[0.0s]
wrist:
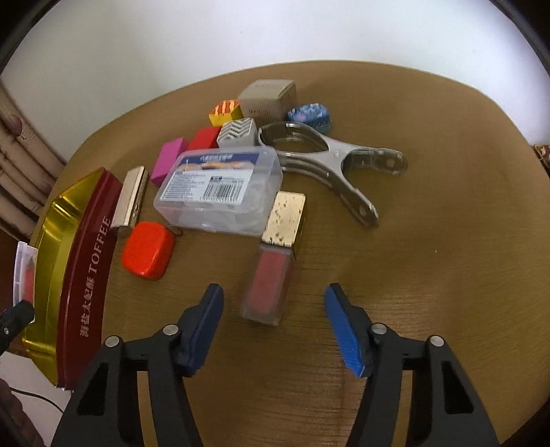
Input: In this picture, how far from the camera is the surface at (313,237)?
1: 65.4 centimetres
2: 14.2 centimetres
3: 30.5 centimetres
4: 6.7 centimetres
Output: 2
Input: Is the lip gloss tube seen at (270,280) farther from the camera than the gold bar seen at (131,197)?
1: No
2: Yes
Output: 1
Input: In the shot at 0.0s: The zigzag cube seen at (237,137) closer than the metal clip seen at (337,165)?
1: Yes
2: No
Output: 2
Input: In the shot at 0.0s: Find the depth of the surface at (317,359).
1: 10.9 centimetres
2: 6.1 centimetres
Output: 1
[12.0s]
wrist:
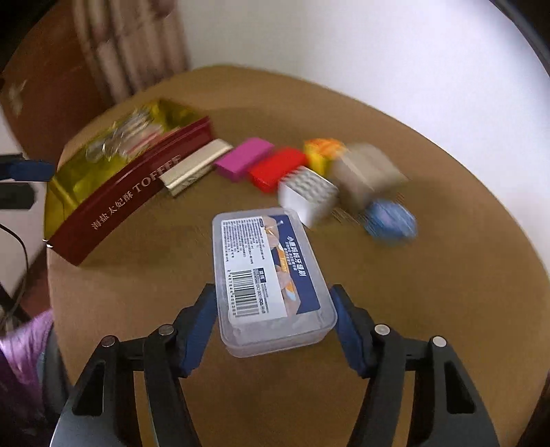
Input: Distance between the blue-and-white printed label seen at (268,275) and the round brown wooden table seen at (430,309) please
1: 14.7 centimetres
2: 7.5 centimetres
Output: 1
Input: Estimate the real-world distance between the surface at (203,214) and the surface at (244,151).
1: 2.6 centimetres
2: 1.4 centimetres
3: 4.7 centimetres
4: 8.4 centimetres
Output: 4
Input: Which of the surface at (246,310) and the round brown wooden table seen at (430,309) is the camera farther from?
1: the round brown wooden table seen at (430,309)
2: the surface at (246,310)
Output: 1
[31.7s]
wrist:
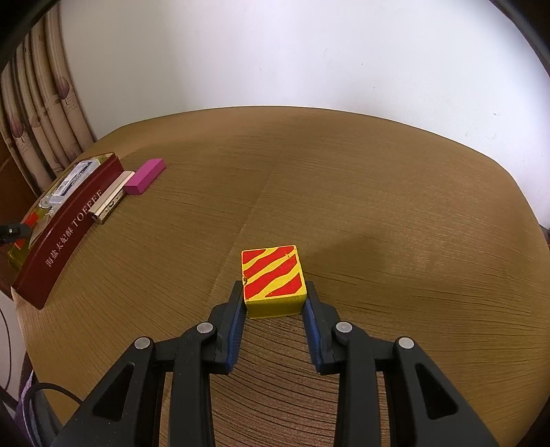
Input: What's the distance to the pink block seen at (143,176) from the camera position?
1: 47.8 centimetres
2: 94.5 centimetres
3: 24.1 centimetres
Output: 3
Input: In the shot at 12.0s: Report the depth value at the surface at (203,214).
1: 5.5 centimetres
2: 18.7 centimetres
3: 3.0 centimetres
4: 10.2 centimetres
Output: 2
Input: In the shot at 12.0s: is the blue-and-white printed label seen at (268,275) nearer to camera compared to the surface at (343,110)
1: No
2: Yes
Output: 2
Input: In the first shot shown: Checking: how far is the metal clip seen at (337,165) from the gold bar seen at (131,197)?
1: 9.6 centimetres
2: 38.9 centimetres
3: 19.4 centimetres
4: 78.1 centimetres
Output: 3
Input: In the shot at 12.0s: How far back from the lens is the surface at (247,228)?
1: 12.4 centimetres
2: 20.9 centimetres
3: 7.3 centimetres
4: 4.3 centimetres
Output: 1
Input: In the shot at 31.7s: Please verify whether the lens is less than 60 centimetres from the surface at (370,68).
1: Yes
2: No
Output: 1
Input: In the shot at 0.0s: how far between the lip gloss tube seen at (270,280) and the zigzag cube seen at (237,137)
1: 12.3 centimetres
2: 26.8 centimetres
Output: 1
